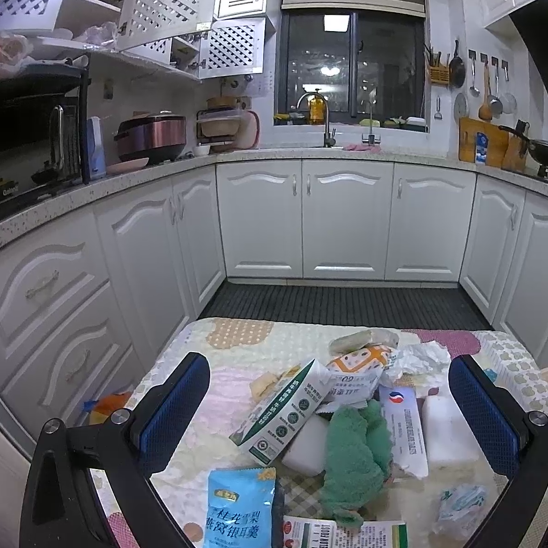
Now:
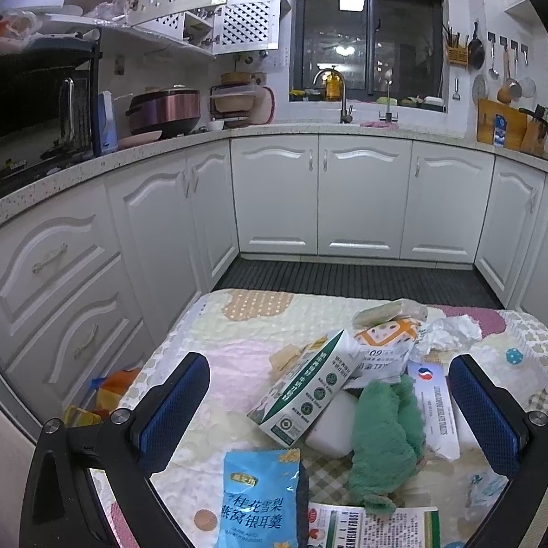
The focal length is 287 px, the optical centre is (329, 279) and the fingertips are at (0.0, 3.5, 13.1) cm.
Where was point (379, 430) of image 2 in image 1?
[346, 451]
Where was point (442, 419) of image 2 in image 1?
[412, 439]
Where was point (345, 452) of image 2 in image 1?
[318, 470]
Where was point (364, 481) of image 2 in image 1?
[333, 497]
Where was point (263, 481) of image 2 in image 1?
[243, 496]
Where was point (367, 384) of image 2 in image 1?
[336, 409]
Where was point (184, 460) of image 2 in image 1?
[173, 478]
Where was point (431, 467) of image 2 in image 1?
[401, 484]
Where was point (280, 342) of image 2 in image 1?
[260, 369]
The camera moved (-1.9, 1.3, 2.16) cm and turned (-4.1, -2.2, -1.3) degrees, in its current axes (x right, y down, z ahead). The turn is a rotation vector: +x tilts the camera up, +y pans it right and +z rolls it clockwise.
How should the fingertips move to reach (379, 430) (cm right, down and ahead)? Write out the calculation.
Match in image 1: (346, 451)
Lens distortion: too large to triangulate
Depth: about 19.7 cm
Right of the camera: about 3.9 cm
Down from the camera: about 11.7 cm
Offset = (right, down, depth) - fingertips = (3.9, 11.7, 19.7) - (0.0, 3.5, 13.1) = (3.9, 8.2, 6.6) cm
If I closed now, would that point be between the fingertips? no
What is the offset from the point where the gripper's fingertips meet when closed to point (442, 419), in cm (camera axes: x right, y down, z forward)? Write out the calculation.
Match in image 1: (412, 439)
Lens distortion: too large to triangulate
Depth: about 23.6 cm
Right of the camera: about 10.9 cm
Down from the camera: about 13.5 cm
Offset = (right, down, depth) - fingertips = (10.9, 13.5, 23.6) - (0.0, 3.5, 13.1) = (10.9, 10.0, 10.5) cm
If I closed now, would that point be between the fingertips? no
